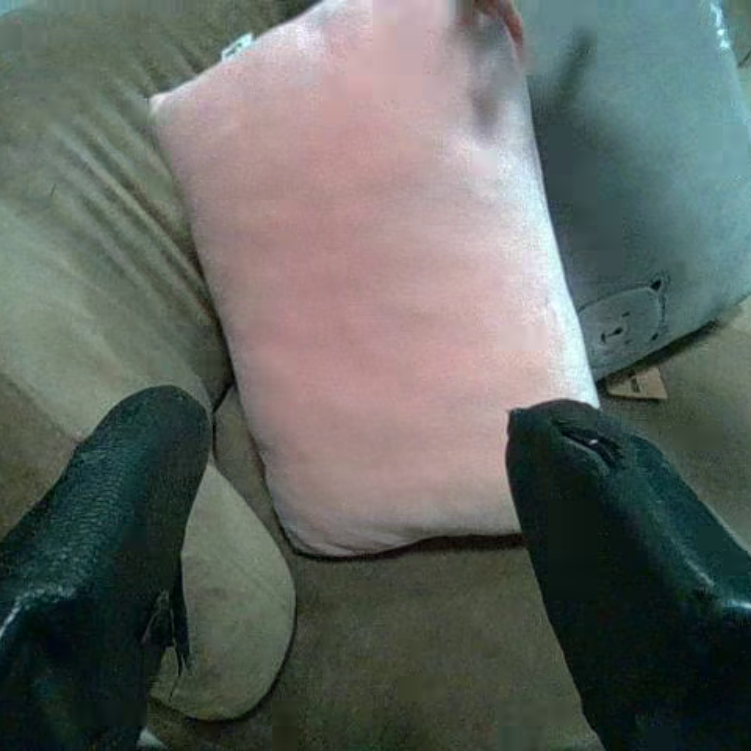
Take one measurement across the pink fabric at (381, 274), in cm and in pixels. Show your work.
Physical span: about 22.7 cm
Opposite edges: (218, 309), (553, 239)
Span in the image = sqrt((553 - 218)^2 + (309 - 239)^2) = 342 px
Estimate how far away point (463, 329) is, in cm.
39.0
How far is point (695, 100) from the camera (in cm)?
42.5
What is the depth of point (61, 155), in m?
0.522
